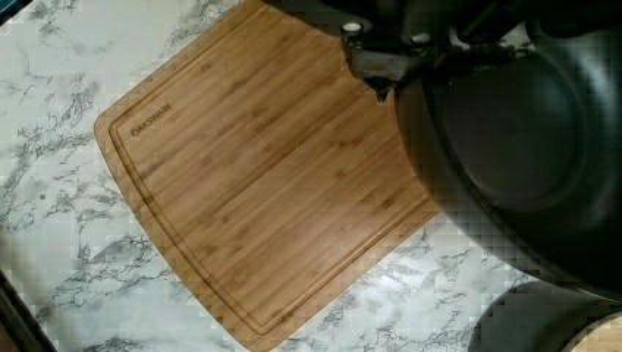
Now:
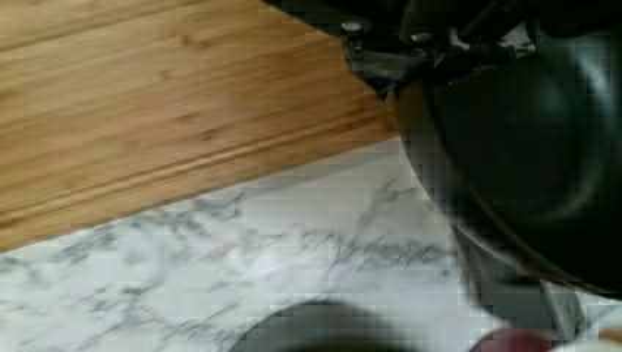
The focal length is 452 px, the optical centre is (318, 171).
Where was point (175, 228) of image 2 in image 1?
[391, 274]
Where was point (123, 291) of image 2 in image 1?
[378, 331]
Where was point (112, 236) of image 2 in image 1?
[352, 297]
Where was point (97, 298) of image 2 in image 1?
[363, 343]
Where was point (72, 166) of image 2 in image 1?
[309, 260]
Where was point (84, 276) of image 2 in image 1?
[347, 331]
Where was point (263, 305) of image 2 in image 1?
[477, 304]
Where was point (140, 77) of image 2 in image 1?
[324, 181]
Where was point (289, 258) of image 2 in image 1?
[480, 264]
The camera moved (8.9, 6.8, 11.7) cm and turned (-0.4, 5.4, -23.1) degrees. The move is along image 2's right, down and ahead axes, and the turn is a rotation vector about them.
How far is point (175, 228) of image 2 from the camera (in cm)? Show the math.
Same point in image 1: (391, 274)
Lens distortion: small
With the camera's turn undone = (391, 274) rotated by (0.4, -5.4, 23.1) degrees = (304, 282)
Shift in x = 304 - 175 = 129 px
Pixels from centre = 304 - 318 = -14 px
Depth = (focal length * move right - pixels from centre * move ahead) / shift = (452 * 8.9 - (-14) * 11.7) / 129 = (4022.8 - (-163.8)) / 129 = 4186.6 / 129 = 32.5 cm
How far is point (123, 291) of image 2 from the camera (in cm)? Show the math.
Same point in image 1: (378, 331)
Lens distortion: small
With the camera's turn undone = (378, 331) rotated by (0.4, -5.4, 23.1) degrees = (270, 330)
Shift in x = 270 - 123 = 147 px
Pixels from centre = 270 - 318 = -48 px
Depth = (focal length * move right - pixels from centre * move ahead) / shift = (452 * 8.9 - (-48) * 11.7) / 147 = (4022.8 - (-561.6)) / 147 = 4584.4 / 147 = 31.2 cm
